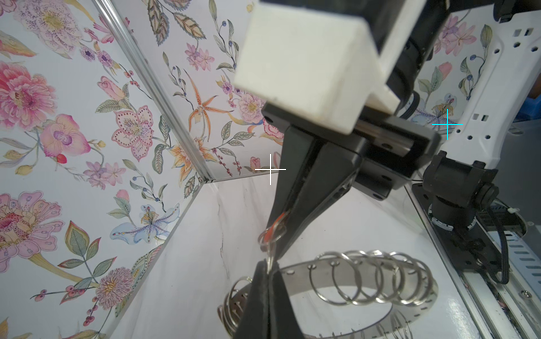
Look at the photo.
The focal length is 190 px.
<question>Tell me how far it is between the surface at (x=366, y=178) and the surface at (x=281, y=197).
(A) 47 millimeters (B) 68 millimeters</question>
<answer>B</answer>
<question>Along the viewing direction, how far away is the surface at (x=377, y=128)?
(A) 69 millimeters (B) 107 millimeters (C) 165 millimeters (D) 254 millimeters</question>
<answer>B</answer>
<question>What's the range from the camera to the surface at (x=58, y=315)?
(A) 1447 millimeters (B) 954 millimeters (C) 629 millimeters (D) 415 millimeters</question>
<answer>D</answer>
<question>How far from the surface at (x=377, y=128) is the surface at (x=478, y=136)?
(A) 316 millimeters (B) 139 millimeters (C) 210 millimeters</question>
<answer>A</answer>
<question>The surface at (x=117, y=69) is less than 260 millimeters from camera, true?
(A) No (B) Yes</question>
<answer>A</answer>
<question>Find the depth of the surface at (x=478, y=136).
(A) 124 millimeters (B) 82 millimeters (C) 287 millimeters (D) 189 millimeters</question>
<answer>C</answer>
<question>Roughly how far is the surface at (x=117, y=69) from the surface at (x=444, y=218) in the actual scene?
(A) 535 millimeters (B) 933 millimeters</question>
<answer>B</answer>
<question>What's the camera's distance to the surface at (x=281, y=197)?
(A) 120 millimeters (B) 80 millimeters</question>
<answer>A</answer>
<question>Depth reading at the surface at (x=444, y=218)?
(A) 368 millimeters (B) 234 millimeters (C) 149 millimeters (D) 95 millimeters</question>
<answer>A</answer>
